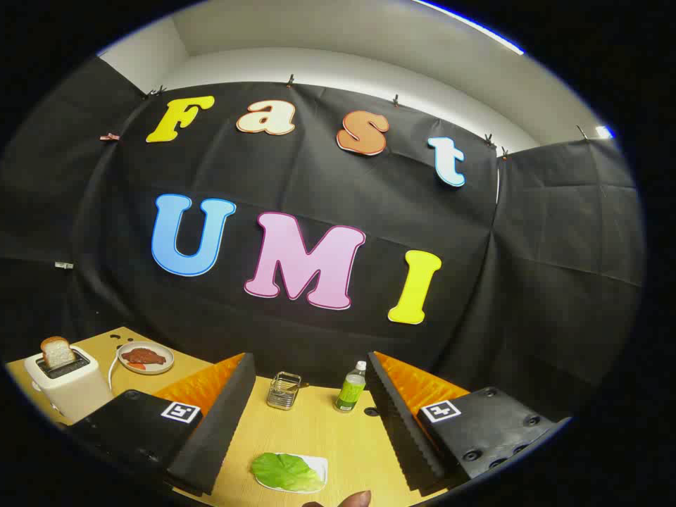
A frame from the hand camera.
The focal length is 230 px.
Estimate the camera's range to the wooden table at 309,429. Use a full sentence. The z-distance from the camera to the wooden table at 309,429 is 0.408 metres.
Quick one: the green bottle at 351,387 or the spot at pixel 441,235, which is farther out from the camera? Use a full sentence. Of the spot at pixel 441,235 and the green bottle at 351,387, the one sitting further away is the spot at pixel 441,235.
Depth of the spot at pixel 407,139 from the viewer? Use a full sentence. In this image, the depth of the spot at pixel 407,139 is roughly 0.749 metres.
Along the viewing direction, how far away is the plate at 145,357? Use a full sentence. In camera coordinates, the plate at 145,357 has a depth of 0.469 metres.
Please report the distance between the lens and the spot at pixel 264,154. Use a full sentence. The spot at pixel 264,154 has a depth from the camera of 0.689 metres.
